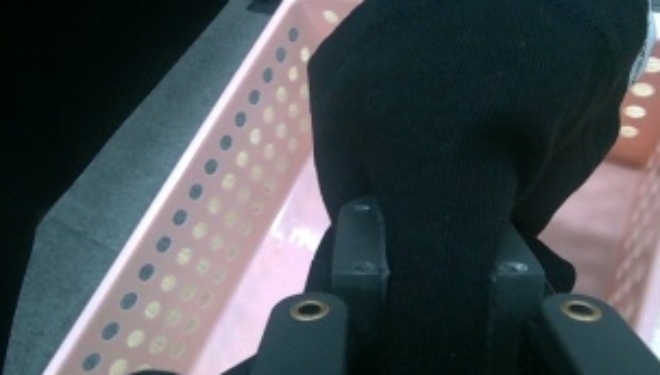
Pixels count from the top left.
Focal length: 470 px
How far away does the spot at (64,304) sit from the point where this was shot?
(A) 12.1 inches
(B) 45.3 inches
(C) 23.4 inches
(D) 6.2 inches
B
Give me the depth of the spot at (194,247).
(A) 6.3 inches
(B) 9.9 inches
B
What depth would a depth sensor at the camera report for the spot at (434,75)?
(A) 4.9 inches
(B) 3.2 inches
B
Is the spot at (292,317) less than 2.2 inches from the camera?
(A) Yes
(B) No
B
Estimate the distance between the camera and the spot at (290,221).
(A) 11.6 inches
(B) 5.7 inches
A
